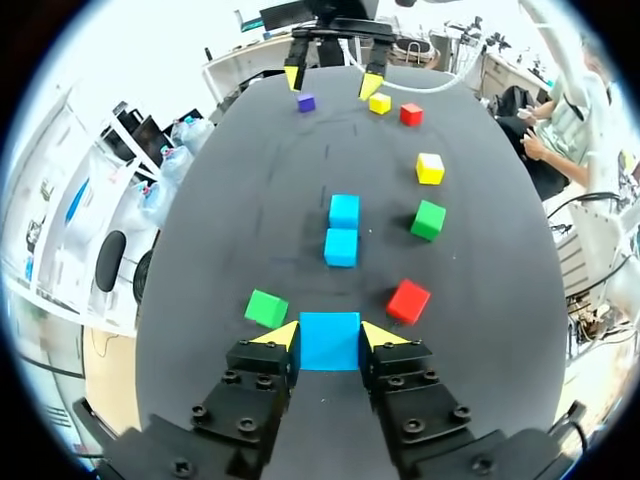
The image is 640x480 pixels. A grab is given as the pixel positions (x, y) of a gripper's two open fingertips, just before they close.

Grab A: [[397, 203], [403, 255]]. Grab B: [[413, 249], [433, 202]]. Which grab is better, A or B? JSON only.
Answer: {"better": "B", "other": "slips"}

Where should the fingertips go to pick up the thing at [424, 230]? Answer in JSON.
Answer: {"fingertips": [[406, 216], [445, 233]]}

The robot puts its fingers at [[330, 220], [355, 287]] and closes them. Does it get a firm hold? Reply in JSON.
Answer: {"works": true}

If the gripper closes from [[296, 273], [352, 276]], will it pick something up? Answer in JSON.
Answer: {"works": false, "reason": "slips"}

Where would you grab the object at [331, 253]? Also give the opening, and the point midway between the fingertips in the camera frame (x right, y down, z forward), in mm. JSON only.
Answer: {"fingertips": [[318, 249], [367, 254]], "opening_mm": 53, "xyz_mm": [14, 8, 227]}

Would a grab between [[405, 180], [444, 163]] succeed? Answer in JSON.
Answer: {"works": true}

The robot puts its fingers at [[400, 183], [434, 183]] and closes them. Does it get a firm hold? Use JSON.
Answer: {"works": false, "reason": "finger_hits_object"}

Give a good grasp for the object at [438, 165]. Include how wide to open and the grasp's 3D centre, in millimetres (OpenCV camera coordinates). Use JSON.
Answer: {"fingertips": [[410, 172], [444, 175]], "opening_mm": 52, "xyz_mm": [136, -98, 256]}

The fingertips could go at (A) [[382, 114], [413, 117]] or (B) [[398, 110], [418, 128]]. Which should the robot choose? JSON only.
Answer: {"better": "B", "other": "finger_hits_object"}

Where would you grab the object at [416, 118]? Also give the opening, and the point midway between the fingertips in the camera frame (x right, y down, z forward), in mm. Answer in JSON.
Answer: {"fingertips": [[395, 118], [426, 121]], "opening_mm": 60, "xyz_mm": [147, -226, 312]}

